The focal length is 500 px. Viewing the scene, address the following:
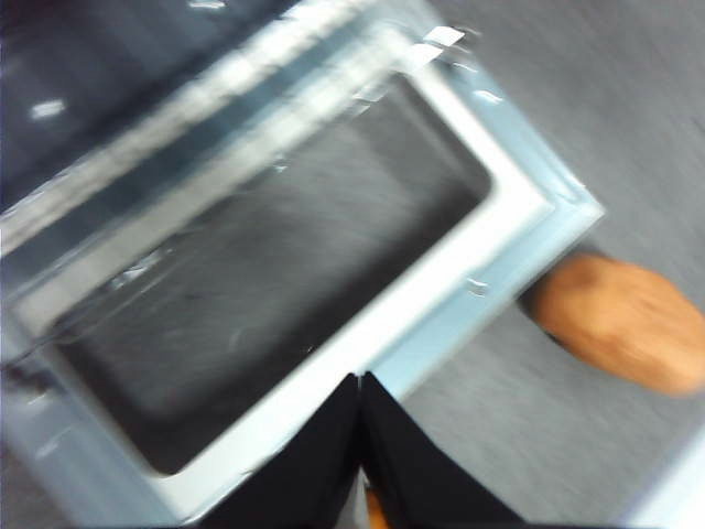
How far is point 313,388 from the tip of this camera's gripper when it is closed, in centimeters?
12.3

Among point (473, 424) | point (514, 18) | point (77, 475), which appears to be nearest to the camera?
point (77, 475)

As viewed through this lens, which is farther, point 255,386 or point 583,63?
point 583,63

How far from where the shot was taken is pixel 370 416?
9.7 centimetres

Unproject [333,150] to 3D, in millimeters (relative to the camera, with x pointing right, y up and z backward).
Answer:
(-17, 69, -300)

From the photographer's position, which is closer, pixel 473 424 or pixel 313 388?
pixel 313 388

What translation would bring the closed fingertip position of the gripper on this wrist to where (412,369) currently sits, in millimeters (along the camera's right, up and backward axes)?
(24, -22, -124)

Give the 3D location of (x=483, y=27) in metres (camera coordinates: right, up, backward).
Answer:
(0.079, 0.155, -0.326)

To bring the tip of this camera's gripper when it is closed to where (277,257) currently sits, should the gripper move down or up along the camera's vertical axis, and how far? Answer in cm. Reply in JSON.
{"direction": "up", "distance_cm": 3.4}

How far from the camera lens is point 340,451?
0.298ft

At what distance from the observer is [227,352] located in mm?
275

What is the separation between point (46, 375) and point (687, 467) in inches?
14.71

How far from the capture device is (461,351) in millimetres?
298

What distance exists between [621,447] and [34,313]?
341mm

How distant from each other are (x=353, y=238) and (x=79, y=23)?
19.0 cm

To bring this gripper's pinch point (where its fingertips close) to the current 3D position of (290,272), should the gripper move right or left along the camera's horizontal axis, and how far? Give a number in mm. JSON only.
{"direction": "left", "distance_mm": 42}

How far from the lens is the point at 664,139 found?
0.336 meters

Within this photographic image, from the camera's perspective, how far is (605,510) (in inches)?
11.68

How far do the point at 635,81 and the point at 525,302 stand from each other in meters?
0.172

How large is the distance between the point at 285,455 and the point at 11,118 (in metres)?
0.268

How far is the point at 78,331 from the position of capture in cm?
26.5

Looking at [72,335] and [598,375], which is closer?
[72,335]

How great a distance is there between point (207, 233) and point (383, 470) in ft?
0.739

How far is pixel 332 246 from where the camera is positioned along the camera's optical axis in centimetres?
29.2

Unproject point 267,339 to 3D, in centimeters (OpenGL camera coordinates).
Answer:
(-5.2, -4.2, -27.9)

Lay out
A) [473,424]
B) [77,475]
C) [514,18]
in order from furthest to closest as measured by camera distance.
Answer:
[514,18] → [473,424] → [77,475]

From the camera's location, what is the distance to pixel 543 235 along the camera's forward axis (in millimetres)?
270
